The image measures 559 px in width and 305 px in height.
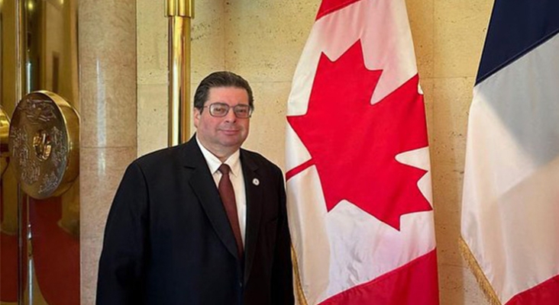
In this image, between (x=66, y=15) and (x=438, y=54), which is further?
(x=66, y=15)

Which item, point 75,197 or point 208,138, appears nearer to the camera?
point 208,138

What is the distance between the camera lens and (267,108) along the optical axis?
2.81 metres

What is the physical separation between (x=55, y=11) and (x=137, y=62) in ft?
1.61

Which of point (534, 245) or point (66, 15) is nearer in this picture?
point (534, 245)

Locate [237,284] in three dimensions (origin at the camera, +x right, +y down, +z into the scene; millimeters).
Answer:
(-124, 394, 1863)

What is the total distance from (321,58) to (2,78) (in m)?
1.89

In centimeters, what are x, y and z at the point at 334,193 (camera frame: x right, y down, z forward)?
(19, 15, 224)

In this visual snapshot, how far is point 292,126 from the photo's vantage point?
7.50 ft

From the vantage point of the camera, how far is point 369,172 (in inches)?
86.4

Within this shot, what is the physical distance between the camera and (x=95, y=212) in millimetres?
2545

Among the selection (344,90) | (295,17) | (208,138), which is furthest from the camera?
(295,17)

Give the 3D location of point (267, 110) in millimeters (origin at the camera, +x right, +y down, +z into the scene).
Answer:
(-53, -190, 2811)

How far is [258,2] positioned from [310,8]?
268mm

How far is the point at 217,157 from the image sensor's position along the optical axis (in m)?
1.94

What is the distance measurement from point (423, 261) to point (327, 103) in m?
0.65

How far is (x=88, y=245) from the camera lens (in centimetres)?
256

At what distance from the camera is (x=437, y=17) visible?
2.43m

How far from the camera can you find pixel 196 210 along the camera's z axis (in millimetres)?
1851

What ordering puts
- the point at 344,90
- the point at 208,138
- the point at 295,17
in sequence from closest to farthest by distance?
the point at 208,138 → the point at 344,90 → the point at 295,17

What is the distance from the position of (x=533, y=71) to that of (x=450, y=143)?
0.54m

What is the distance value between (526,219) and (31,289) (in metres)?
2.50

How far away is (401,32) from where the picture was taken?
7.29 feet
